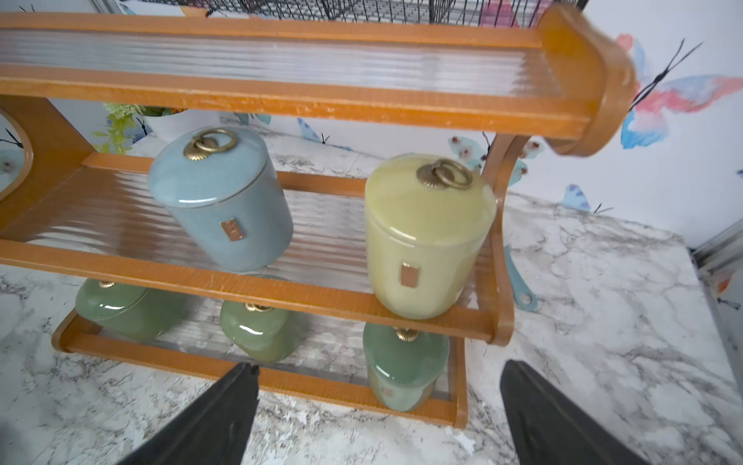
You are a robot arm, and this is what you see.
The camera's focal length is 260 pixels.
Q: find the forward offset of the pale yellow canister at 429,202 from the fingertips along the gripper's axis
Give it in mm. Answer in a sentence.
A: The fingertips would come level with the pale yellow canister at 429,202 after a forward move of 74 mm.
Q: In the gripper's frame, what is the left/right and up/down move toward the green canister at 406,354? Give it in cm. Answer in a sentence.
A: To center the green canister at 406,354 on the tool axis, the gripper moves 2.7 cm to the right and 10.1 cm down.
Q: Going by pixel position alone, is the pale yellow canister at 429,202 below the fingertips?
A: No.
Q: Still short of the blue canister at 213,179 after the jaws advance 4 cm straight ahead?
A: yes
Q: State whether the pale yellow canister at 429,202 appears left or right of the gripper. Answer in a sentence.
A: For alignment with the pale yellow canister at 429,202, the direction of travel is right.
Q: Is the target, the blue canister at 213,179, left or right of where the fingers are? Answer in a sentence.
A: Relative to the gripper, the blue canister at 213,179 is on the left.
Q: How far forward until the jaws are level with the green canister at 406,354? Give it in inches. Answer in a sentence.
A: The remaining forward travel before the fingers are even with the green canister at 406,354 is 3.7 in.
